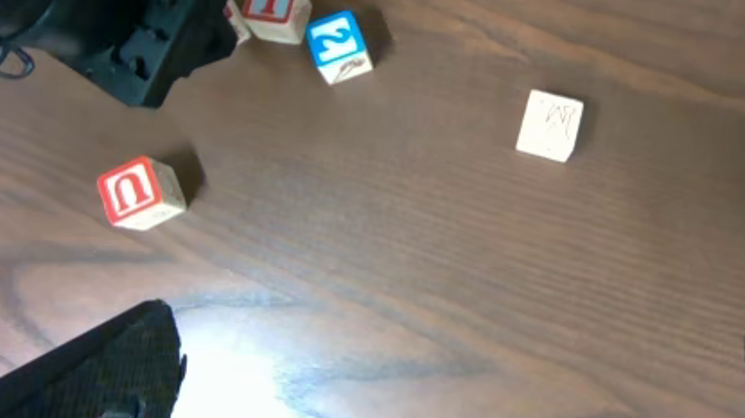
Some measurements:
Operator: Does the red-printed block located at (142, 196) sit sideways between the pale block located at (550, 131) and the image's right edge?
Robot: no
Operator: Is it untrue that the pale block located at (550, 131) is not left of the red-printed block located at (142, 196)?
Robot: no
